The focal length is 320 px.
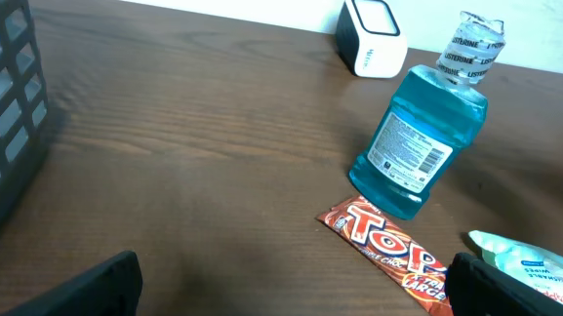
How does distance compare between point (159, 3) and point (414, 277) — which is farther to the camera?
point (159, 3)

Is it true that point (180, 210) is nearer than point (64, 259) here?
No

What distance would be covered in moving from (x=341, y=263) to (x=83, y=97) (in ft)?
1.015

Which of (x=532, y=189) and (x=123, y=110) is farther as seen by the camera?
(x=532, y=189)

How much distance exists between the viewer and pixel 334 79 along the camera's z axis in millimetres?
477

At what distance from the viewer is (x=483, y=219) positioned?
326 millimetres

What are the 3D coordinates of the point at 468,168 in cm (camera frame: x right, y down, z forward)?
(23.4, 1.3, 38.6)

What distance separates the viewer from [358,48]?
46.6 centimetres

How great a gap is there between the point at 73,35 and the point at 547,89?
86.0 cm

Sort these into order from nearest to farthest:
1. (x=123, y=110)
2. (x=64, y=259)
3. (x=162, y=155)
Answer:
(x=64, y=259) < (x=162, y=155) < (x=123, y=110)

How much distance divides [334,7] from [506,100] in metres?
0.355

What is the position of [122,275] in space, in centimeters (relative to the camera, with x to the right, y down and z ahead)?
(-4.4, 3.3, 8.9)

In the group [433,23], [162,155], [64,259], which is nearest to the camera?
[64,259]

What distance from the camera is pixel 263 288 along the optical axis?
0.231 m

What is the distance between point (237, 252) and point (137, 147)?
0.142 meters

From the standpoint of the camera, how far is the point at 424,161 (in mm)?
257

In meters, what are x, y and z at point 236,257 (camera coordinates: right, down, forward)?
(-0.034, 0.076, 0.243)

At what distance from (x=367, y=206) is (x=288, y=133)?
0.128m

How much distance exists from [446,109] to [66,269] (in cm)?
28.6

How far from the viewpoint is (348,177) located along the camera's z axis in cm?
33.1

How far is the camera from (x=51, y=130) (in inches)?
11.67

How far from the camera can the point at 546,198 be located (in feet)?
1.228

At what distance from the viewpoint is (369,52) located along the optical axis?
1.534ft
